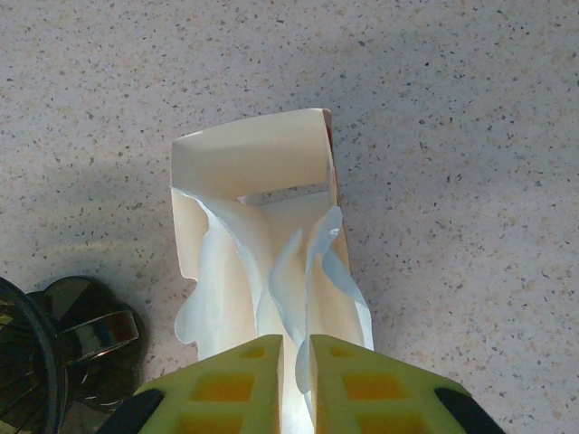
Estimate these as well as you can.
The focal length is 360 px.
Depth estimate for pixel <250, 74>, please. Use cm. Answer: Approximately 23.6cm.
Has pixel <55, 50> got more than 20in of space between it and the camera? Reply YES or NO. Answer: NO
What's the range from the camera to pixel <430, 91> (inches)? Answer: Close to 8.8in.
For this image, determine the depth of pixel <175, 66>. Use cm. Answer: 24.2cm or so.
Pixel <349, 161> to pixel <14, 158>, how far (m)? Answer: Roughly 0.229m in a straight line.
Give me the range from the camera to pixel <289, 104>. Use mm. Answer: 231mm from the camera.
